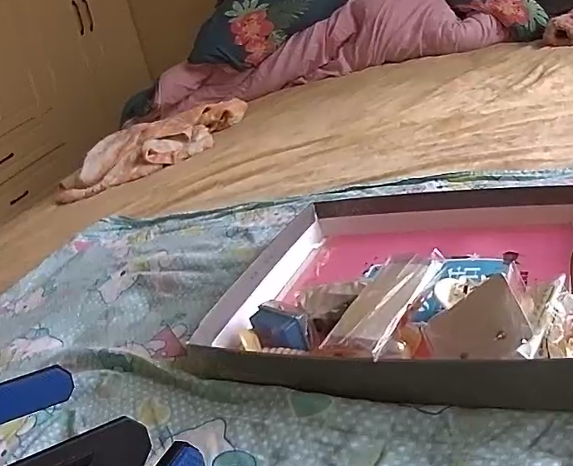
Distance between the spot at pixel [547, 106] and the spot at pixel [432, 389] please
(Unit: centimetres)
Looks like 64.7 centimetres.

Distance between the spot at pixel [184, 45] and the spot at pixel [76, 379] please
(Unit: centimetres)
Looks like 271.5 centimetres.

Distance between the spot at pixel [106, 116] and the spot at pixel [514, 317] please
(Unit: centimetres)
Looks like 288.4 centimetres.

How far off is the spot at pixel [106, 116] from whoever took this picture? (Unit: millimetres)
It's 2774 millimetres away.

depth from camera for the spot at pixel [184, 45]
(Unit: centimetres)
The depth is 281.0 centimetres.

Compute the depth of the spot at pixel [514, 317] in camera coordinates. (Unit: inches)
Its depth is about 9.4 inches.

